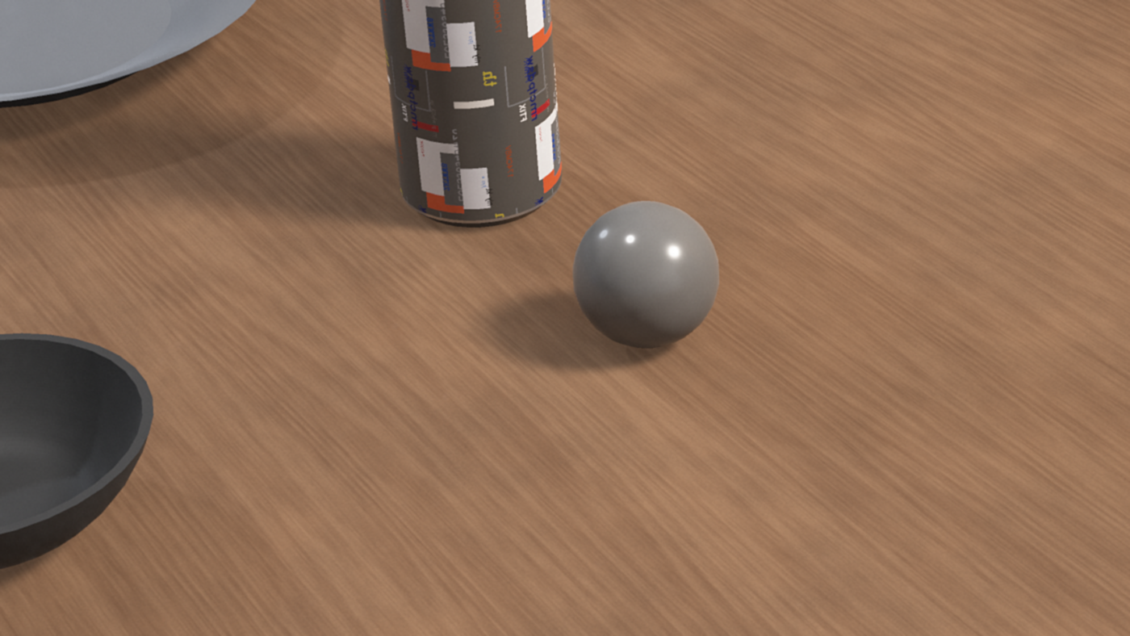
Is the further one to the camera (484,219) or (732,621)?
(484,219)

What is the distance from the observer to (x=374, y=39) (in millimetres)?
902

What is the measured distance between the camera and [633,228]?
695 mm

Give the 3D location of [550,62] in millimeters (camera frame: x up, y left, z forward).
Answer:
(80, 5, 768)

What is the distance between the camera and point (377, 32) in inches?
35.70

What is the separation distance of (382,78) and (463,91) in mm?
129

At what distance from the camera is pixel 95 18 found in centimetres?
92.3

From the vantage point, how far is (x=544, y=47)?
761 mm

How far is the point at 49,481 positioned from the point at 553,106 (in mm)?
206

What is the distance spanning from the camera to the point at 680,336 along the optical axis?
70.5 centimetres

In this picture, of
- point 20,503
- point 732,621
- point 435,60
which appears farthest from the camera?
point 435,60

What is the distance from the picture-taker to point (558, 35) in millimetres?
896

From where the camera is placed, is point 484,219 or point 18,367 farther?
point 484,219

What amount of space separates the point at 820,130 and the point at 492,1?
142 millimetres

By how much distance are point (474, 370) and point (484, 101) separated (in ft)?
0.301

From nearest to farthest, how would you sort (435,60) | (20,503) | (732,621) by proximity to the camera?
1. (732,621)
2. (20,503)
3. (435,60)

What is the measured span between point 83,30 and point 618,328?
31.1cm

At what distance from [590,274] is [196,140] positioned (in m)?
0.205

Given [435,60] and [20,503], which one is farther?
[435,60]

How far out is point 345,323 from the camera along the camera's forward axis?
0.739m

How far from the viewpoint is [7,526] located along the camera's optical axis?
61.5 centimetres

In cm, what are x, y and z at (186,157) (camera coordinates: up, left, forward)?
(5.5, 12.9, 83.4)

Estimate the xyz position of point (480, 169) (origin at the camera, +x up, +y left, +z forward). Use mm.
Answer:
(46, 26, 767)
